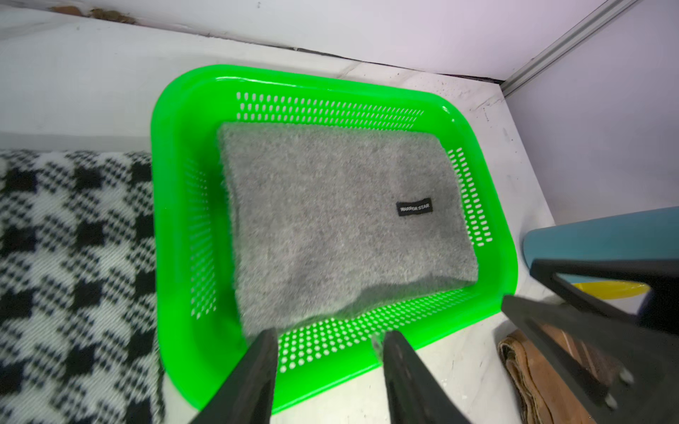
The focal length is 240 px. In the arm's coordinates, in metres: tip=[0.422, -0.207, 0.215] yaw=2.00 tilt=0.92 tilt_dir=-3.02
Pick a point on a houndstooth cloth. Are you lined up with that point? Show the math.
Houndstooth cloth: at (74, 257)
Going straight down, the gripper lands at: (271, 325)
Offset right in the image ~ -0.160 m
Offset up in the image ~ 0.048 m
Image right, in the arm's axes = (cos(yaw), sin(yaw)) = (cos(2.00), sin(2.00)) = (-0.416, 0.909)
Image up, in the arm's axes = (-sin(yaw), cos(yaw)) = (-0.909, -0.416)
Move = offset right * image right + offset up * image up = -0.160 * (-0.416, 0.909) + 0.048 * (-0.909, -0.416) = (0.023, -0.165) m
Target = tip + move = (0.422, -0.207) + (0.023, -0.165) = (0.445, -0.372) m
Length of the move = sqrt(0.023**2 + (-0.165)**2) = 0.167 m
Lined up (within 0.02 m)? 0.167 >= 0.02, so no
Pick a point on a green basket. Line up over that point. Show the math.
Green basket: at (184, 154)
Going straight down, the gripper lands at: (271, 325)
Offset right in the image ~ -0.096 m
Offset up in the image ~ 0.126 m
Image right, in the arm's axes = (cos(yaw), sin(yaw)) = (cos(2.00), sin(2.00)) = (-0.416, 0.909)
Image up, in the arm's axes = (-sin(yaw), cos(yaw)) = (-0.909, -0.416)
Move = offset right * image right + offset up * image up = -0.096 * (-0.416, 0.909) + 0.126 * (-0.909, -0.416) = (-0.075, -0.140) m
Target = tip + move = (0.422, -0.207) + (-0.075, -0.140) = (0.347, -0.347) m
Length of the move = sqrt((-0.075)**2 + (-0.140)**2) = 0.159 m
Lined up before the move (within 0.02 m)? 0.159 >= 0.02, so no
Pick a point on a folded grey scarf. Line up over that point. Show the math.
Folded grey scarf: at (338, 228)
Going straight down, the gripper lands at: (271, 325)
Offset right in the image ~ 0.052 m
Offset up in the image ~ 0.089 m
Image right, in the arm's axes = (cos(yaw), sin(yaw)) = (cos(2.00), sin(2.00)) = (-0.416, 0.909)
Image up, in the arm's axes = (-sin(yaw), cos(yaw)) = (-0.909, -0.416)
Move = offset right * image right + offset up * image up = 0.052 * (-0.416, 0.909) + 0.089 * (-0.909, -0.416) = (-0.103, 0.010) m
Target = tip + move = (0.422, -0.207) + (-0.103, 0.010) = (0.319, -0.197) m
Length of the move = sqrt((-0.103)**2 + 0.010**2) = 0.103 m
Lined up before the move (within 0.02 m)? 0.103 >= 0.02, so no
